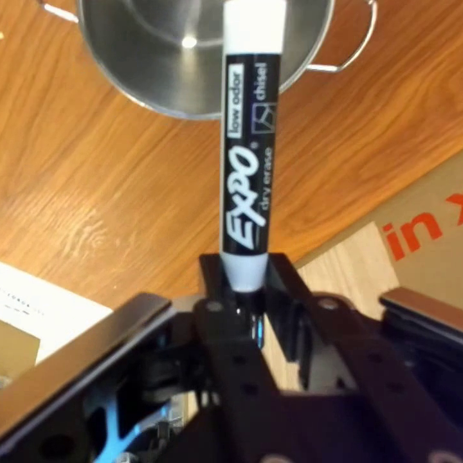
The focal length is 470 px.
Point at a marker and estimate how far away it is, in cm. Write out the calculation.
Location: (249, 158)
Opposite edges: (221, 144), (274, 146)
Size in pixels = √((274 − 221)² + (146 − 144)²) = 53 px
Real size ≈ 1.6 cm
Depth = focal length × real size / size in pixels = 470 × 1.6 / 53 = 14.2 cm
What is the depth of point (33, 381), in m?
0.096
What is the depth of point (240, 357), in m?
0.096
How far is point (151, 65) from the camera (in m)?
0.234
